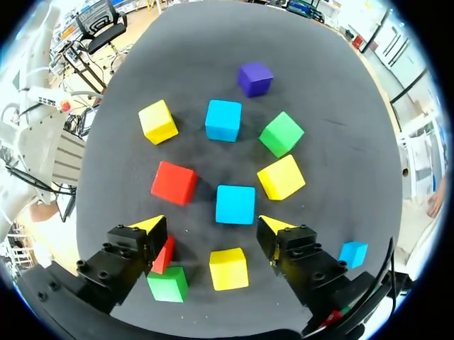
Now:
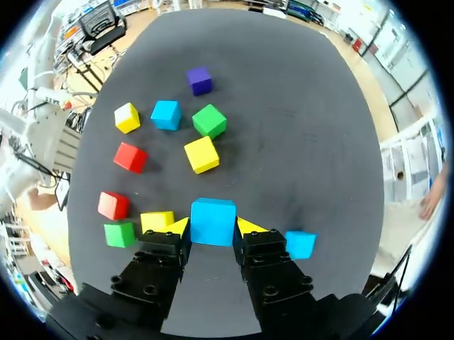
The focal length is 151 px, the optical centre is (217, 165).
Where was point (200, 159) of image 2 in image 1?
[287, 185]
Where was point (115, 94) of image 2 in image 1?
[130, 90]
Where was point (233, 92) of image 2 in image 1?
[289, 96]
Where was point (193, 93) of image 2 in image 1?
[246, 93]
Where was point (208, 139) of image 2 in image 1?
[292, 159]
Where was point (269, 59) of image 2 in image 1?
[310, 60]
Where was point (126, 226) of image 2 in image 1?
[179, 274]
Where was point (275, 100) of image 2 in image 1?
[328, 108]
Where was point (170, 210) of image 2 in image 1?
[237, 247]
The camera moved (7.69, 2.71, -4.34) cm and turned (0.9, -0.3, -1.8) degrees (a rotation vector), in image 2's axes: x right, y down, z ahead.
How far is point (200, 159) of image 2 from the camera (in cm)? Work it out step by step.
In image 1: (287, 185)
Lens distortion: too large to triangulate
Depth ~ 15.8 cm
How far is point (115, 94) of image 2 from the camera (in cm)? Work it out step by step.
In image 1: (130, 90)
Lens distortion: too large to triangulate
Depth ~ 22.2 cm
